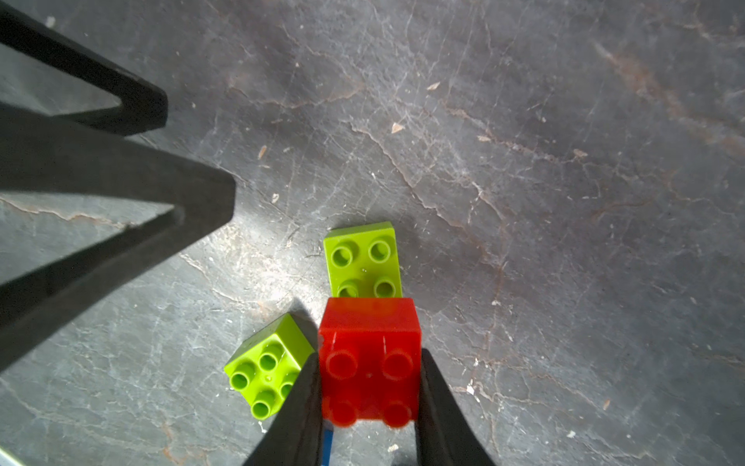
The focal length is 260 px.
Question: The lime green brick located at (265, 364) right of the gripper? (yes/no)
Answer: no

